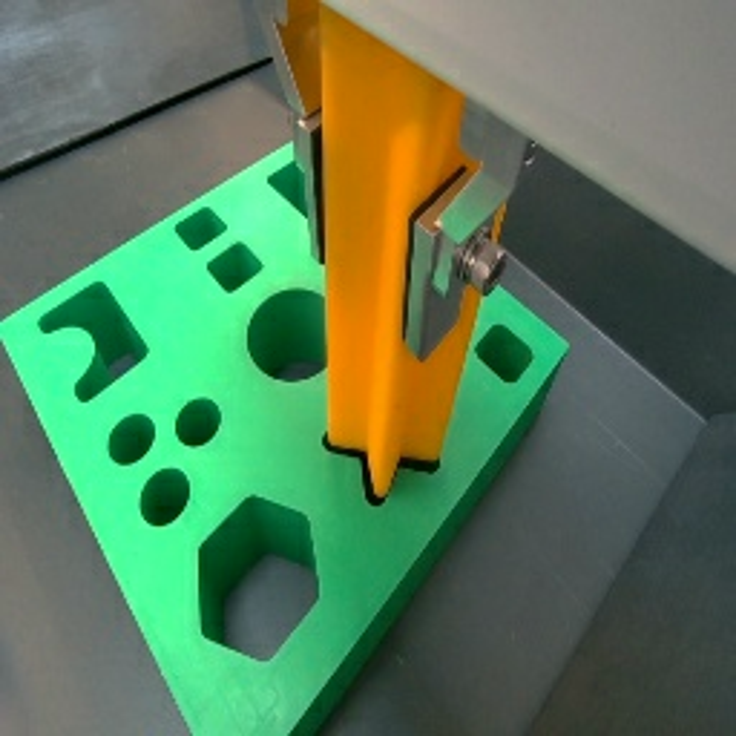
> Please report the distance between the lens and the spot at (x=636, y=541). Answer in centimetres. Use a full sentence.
From the lens, the spot at (x=636, y=541) is about 25.1 centimetres away.
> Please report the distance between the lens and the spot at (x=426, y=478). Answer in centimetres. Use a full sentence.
From the lens, the spot at (x=426, y=478) is about 21.0 centimetres away.
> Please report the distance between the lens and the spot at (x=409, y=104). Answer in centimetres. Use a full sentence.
From the lens, the spot at (x=409, y=104) is about 10.8 centimetres away.
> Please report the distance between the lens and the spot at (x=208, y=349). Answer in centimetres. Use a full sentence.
From the lens, the spot at (x=208, y=349) is about 24.3 centimetres away.
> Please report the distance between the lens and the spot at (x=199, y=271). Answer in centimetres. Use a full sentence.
From the lens, the spot at (x=199, y=271) is about 27.2 centimetres away.
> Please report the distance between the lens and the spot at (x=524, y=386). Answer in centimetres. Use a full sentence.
From the lens, the spot at (x=524, y=386) is about 23.8 centimetres away.
